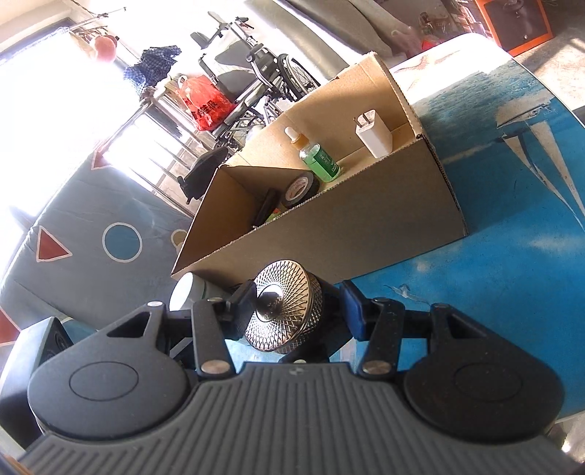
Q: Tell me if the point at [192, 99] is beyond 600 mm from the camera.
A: Yes.
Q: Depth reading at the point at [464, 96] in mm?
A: 295 mm.
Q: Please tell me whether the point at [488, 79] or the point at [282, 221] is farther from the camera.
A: The point at [488, 79].
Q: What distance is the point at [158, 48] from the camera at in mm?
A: 1237 mm.
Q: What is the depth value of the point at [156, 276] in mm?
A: 1298 mm.
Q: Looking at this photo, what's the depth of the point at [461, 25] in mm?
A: 1006 mm.
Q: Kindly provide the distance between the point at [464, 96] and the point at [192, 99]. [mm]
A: 1397 mm.
